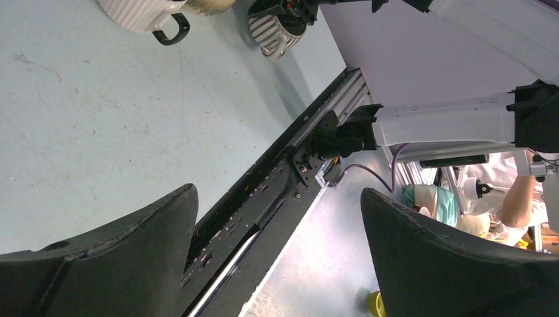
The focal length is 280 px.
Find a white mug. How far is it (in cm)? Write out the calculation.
Position in the image: (276, 39)
Endpoints: (249, 29), (294, 44)
Size in the image = √((294 - 249)² + (44 - 29)²) = 47 px
Physical size ≈ 8.3 cm
Distance from the camera = focal length × physical size / size in the image = 280 × 8.3 / 47 = 49.4 cm
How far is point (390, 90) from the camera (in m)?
0.788
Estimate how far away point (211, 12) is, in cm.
41.2
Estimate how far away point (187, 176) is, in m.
0.403
